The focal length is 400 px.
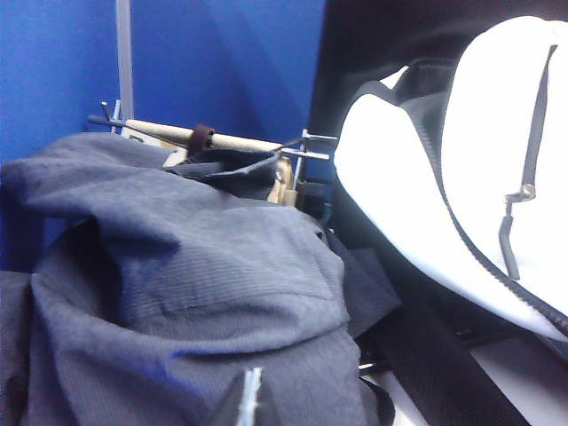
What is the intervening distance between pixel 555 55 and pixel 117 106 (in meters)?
0.463

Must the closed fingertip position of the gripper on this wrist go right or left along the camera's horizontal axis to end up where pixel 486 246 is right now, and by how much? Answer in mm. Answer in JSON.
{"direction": "right", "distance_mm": 131}

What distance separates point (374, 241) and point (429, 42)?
23.3 cm

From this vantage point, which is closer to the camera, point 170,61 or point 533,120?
point 533,120

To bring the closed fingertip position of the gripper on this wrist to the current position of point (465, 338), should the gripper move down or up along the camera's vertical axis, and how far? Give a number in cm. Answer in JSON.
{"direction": "down", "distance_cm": 7.6}

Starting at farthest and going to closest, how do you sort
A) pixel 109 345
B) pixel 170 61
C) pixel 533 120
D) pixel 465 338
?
1. pixel 170 61
2. pixel 465 338
3. pixel 533 120
4. pixel 109 345

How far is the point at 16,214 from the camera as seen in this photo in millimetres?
268

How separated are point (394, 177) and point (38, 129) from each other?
0.274 m

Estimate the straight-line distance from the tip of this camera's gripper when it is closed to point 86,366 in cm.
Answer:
10.4

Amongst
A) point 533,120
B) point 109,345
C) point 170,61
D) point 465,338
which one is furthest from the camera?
point 170,61

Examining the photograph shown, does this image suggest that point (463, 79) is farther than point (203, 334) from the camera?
Yes

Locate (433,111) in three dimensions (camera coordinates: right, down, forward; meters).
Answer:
(0.107, -0.077, 0.304)

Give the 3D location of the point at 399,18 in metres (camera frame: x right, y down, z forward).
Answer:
(0.110, -0.199, 0.411)

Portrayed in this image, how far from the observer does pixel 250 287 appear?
0.605ft

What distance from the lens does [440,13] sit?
1.347 ft

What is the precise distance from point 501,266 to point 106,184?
9.60 inches

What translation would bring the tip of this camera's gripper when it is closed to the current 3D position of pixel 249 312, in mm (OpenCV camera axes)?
(-9, 6, 84)

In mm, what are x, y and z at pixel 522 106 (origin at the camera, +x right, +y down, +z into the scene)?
(163, -77, 287)

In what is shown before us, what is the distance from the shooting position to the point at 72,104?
0.378m

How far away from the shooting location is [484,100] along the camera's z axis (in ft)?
0.953

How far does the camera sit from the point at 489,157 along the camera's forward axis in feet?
0.885

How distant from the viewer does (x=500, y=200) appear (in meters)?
0.256

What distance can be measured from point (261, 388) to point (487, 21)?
454 mm

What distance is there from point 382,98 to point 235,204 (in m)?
0.168

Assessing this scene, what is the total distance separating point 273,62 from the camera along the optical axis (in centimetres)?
56.9

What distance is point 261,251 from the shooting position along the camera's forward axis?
8.15 inches

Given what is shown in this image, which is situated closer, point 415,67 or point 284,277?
point 284,277
